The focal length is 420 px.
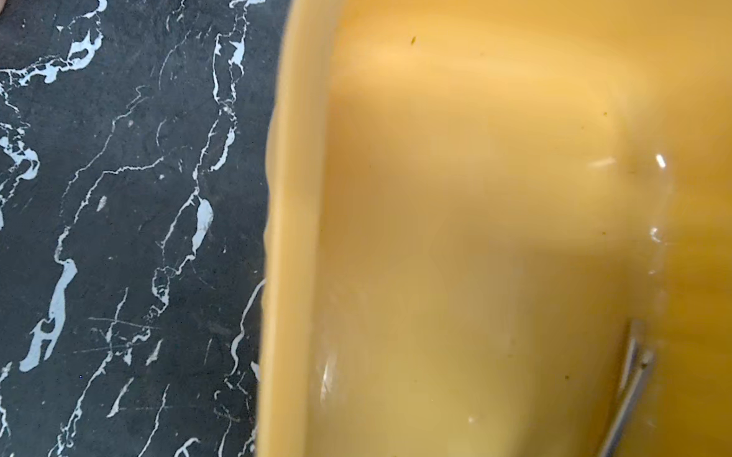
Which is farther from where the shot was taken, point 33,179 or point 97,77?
point 97,77

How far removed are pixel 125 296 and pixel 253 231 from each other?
0.229 feet

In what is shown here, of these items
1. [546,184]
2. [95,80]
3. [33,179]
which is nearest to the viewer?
[546,184]

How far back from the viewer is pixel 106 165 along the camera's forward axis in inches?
7.92

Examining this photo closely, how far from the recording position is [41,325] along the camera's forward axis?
0.558 feet

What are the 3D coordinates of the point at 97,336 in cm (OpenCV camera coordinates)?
(-12.7, 4.8, 17.4)

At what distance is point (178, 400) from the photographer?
0.572 feet

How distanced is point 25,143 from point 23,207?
35mm

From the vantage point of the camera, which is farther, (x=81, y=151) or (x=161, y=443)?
(x=81, y=151)

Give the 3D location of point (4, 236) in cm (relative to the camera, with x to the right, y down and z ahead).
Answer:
(-18.3, 0.3, 17.8)

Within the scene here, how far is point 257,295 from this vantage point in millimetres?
197

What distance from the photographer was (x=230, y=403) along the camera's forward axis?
17.9 cm

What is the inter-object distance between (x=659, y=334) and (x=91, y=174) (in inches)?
9.99

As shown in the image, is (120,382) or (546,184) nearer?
(546,184)

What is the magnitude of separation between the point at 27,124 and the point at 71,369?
0.13m

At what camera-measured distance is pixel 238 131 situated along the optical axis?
8.78 inches

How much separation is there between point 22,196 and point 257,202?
123 mm

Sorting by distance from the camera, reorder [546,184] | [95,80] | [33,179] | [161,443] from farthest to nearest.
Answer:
[95,80] > [33,179] > [161,443] > [546,184]

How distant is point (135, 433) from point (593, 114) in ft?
0.69

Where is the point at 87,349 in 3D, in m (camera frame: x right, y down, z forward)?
(-0.130, 0.053, 0.172)

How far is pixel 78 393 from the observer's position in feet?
0.54

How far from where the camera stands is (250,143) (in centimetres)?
22.2

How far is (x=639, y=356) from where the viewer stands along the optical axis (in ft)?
0.56
